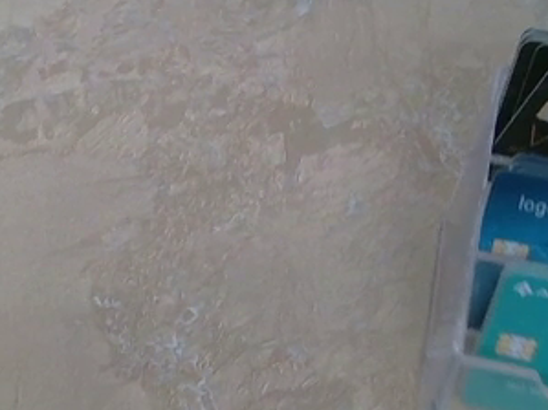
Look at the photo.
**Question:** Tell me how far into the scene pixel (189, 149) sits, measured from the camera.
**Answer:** around 31.0 centimeters

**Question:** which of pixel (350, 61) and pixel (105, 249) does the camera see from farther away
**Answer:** pixel (350, 61)

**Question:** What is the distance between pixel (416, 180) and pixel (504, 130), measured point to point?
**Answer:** around 6.6 centimeters

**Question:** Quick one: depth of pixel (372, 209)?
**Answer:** around 29.5 centimeters

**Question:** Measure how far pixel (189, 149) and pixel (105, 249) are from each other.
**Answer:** around 5.9 centimeters

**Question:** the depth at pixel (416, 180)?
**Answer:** around 30.3 centimeters

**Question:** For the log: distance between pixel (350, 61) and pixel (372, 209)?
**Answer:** around 8.1 centimeters

